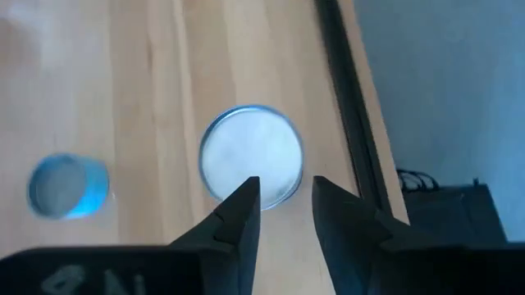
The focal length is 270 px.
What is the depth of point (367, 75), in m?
0.251
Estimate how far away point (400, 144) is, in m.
1.043
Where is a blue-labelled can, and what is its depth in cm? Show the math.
Position in the image: (68, 187)
Opposite edges: (68, 153), (68, 218)
Size in pixels = 218 - 153 = 65 px
Physical size: about 6.4 cm
Depth = focal length * physical size / size in pixels = 270 * 6.4 / 65 = 26.6 cm
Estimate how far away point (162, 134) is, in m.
0.287
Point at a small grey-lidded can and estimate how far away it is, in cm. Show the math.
Position in the image: (250, 143)
Opposite edges: (200, 148), (302, 163)
Size in pixels = sqrt((302 - 200)^2 + (163 - 148)^2) = 103 px
Physical size: about 6.6 cm
Depth = focal length * physical size / size in pixels = 270 * 6.6 / 103 = 17.3 cm
